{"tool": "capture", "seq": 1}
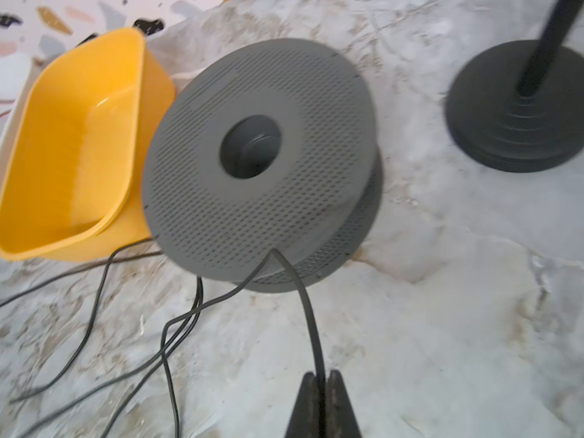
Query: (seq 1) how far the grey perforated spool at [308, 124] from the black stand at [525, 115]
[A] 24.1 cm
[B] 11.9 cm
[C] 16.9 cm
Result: C
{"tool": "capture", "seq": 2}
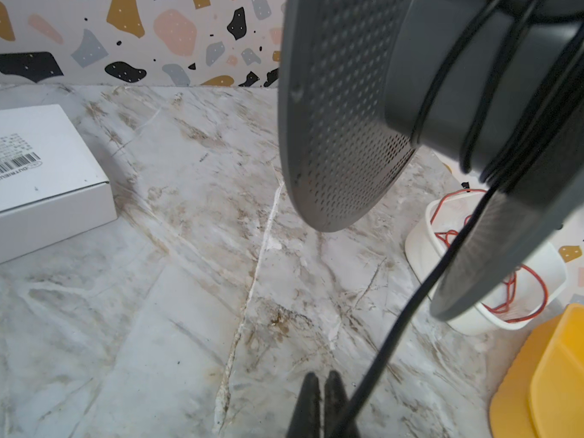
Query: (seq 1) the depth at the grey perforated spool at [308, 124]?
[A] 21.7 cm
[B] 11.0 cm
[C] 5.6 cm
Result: A
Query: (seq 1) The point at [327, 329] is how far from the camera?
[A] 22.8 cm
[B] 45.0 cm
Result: A
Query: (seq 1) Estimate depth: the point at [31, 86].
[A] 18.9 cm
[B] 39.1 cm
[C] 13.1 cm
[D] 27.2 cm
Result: B
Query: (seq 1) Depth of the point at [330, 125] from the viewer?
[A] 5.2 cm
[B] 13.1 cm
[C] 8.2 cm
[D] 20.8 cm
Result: D
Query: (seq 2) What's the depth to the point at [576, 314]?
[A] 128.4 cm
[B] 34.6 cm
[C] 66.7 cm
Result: B
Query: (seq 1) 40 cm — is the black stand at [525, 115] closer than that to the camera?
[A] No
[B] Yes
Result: B
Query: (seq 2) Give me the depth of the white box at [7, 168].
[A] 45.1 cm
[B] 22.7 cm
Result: B
